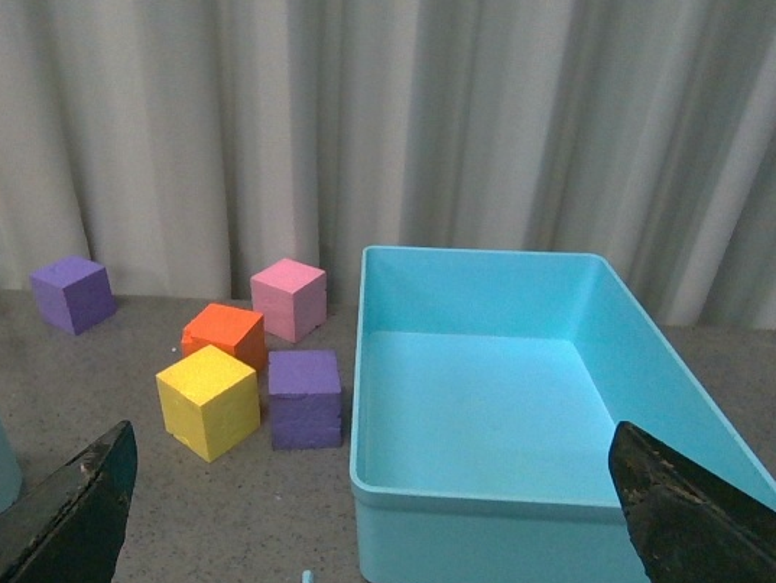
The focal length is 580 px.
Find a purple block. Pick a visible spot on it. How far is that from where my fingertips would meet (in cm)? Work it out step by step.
Where the fingertips would meet: at (359, 437), depth ~ 10.0 cm
Purple block: at (71, 287), depth ~ 62.4 cm
Forward = object depth - fingertip depth = 62.4 - 10.0 = 52.4 cm
Right of the fingertips ~ -27.2 cm
Down from the fingertips ~ -4.5 cm
Total distance = sqrt(forward**2 + right**2 + down**2) = sqrt(52.4**2 + (-27.2)**2 + (-4.5)**2) = 59.2 cm
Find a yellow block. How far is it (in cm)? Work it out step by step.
Location: (208, 391)
Opposite edges: (184, 358), (237, 443)
Span in pixels = sqrt((237 - 184)**2 + (443 - 358)**2) = 100 px
True span ~ 8.4 cm
Depth = focal length * true span / span in pixels = 580 * 8.4 / 100 = 48.7 cm
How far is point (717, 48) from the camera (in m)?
0.557
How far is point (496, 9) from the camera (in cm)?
57.6
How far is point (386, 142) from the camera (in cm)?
62.6
